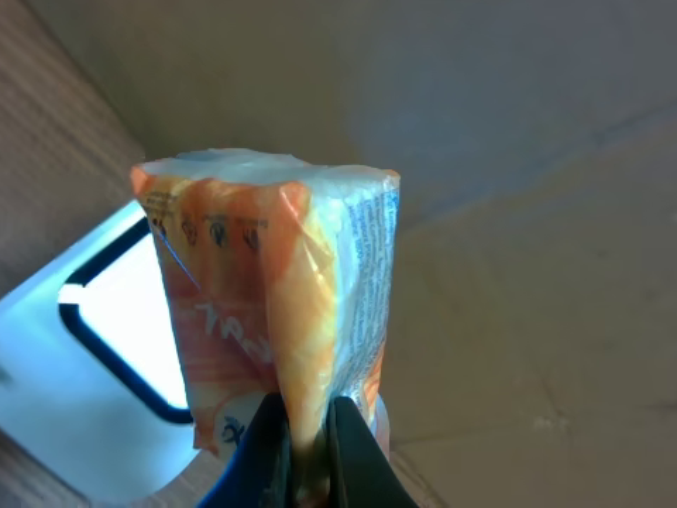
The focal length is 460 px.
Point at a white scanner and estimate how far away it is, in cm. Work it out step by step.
Pixel: (72, 374)
Endpoints: (31, 277), (180, 473)
Apparent span = √((180 - 31)² + (473 - 277)²) = 246 px
Physical span ≈ 8.8 cm
Distance = focal length × physical span / apparent span = 460 × 8.8 / 246 = 16.5 cm
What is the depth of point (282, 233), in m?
0.075
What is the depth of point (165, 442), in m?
0.165
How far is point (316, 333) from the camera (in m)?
0.079
